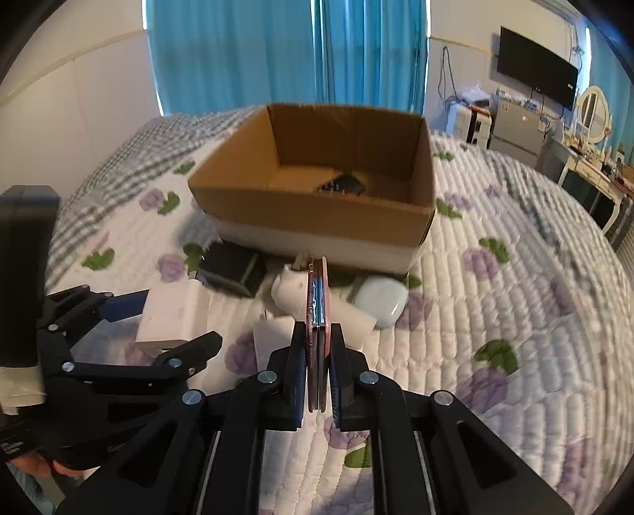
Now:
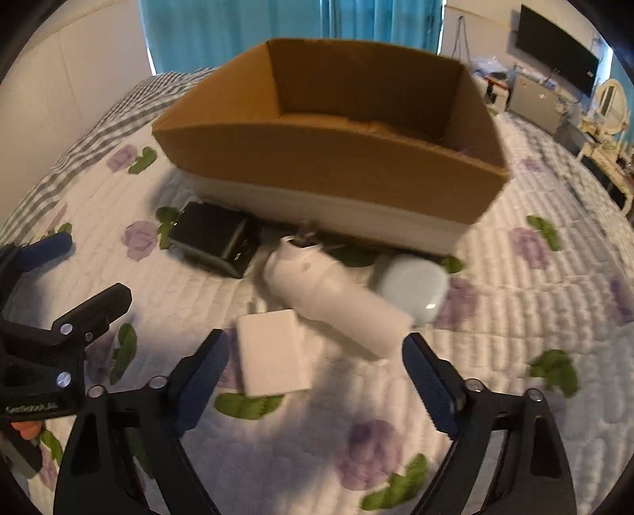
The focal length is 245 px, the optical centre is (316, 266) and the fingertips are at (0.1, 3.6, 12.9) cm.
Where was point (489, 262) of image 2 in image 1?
[443, 279]
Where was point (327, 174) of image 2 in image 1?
[314, 223]
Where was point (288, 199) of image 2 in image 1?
[287, 238]
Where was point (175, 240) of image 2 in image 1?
[202, 269]
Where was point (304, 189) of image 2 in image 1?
[298, 231]
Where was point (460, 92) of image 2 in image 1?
[419, 144]
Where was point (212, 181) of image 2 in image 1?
[231, 225]
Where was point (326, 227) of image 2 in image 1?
[315, 257]
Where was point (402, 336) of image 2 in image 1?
[369, 335]
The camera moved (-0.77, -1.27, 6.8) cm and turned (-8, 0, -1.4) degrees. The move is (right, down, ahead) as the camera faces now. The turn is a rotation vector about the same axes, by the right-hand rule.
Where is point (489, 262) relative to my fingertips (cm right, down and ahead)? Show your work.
Match in image 1: (443, 279)
Lens distortion: too large to triangulate
Depth by eye ≈ 15.7 cm
Right of the camera ≈ 13.6 cm
Down from the camera ≈ -0.3 cm
From the fingertips = (right, down, depth) − fingertips = (13.6, -0.3, 15.7) − (0.1, 3.6, 12.9) = (13.5, -3.9, 2.8) cm
Between the fingers? no
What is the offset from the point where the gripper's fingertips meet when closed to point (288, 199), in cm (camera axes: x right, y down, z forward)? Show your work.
Match in image 1: (287, 238)
Lens distortion: small
With the camera's turn undone = (287, 238) rotated by (8, 0, 1.4) degrees = (287, 202)
Parallax in y = 202 − 199 = 3 px, too small to triangulate
Depth by eye ≈ 14.7 cm
Right of the camera = (x − centre x) × depth / focal length = (288 − 316) × 14.7 / 245 = -1.7 cm
Down from the camera = (y − centre y) × depth / focal length = (199 − 266) × 14.7 / 245 = -4.0 cm
From the fingertips = (right, down, depth) − fingertips = (-1.7, -4.0, 14.7) − (0.1, 3.6, 12.9) = (-1.8, -7.6, 1.8) cm
Between the fingers? no
